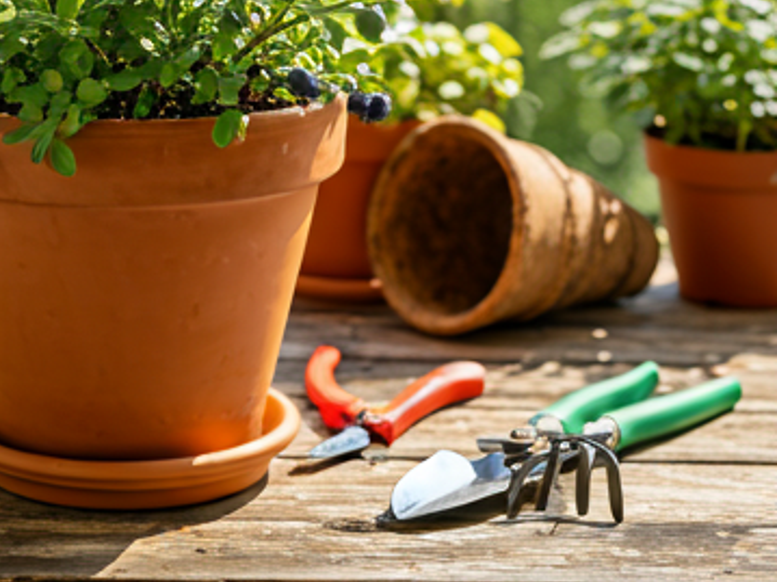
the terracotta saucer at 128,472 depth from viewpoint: 84.5 centimetres.
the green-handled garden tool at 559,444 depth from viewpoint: 87.7 centimetres.
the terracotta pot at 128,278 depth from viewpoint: 83.0 centimetres.
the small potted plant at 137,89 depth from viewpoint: 86.5 centimetres.
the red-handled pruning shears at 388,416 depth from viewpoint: 94.1 centimetres.
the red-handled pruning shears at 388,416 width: 5.3 centimetres.
